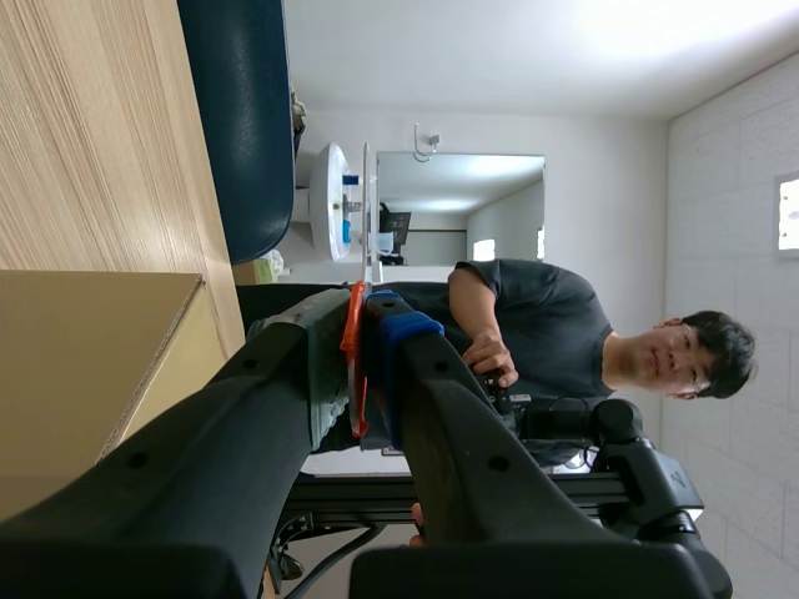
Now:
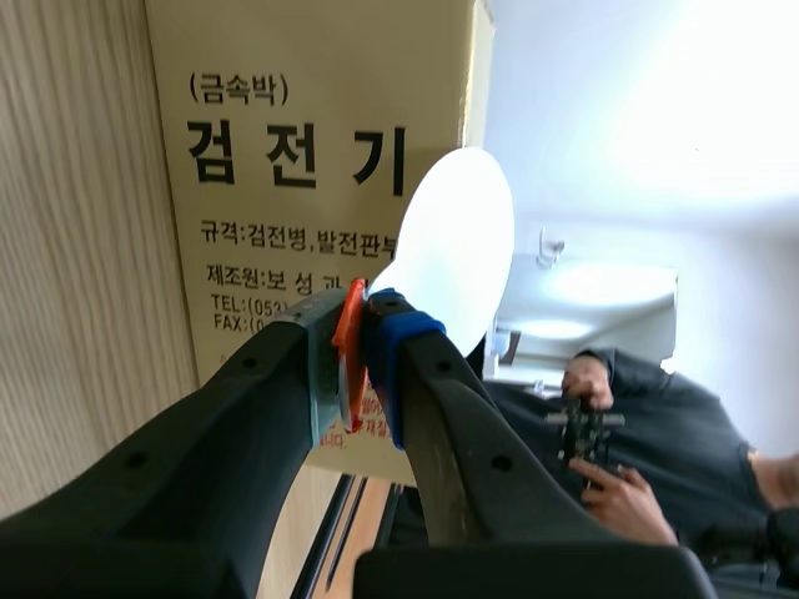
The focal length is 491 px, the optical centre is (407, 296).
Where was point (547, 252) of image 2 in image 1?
[423, 146]
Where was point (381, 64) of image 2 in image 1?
hidden
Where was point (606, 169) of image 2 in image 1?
[471, 61]
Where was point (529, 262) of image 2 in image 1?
[407, 156]
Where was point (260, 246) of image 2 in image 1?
out of view
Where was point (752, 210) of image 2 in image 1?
[608, 95]
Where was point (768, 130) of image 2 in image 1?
[618, 21]
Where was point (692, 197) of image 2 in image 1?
[554, 85]
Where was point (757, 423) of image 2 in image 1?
[610, 290]
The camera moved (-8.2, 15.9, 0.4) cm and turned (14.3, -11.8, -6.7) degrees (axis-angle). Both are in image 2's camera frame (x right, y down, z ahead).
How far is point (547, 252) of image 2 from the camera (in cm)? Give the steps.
Match in image 1: (423, 146)
Lens distortion: small
Corrected for the turn = (423, 146) rotated by (-14.3, 11.8, 6.7) degrees = (534, 279)
Disparity in y = 279 − 252 = 27 px
Pixels from centre = 279 − 296 = -17 px
Depth = (focal length × move down − pixels from centre × move ahead) ÷ disparity = (491 × 15.9 − (-17) × 0.4) ÷ 27 = (7806.9 − (-6.8)) ÷ 27 = 7813.7 ÷ 27 = 289.4 cm
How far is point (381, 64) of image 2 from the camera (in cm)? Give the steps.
Match in image 1: hidden, so can't triangulate
Estimated depth ≈ 13.9 cm
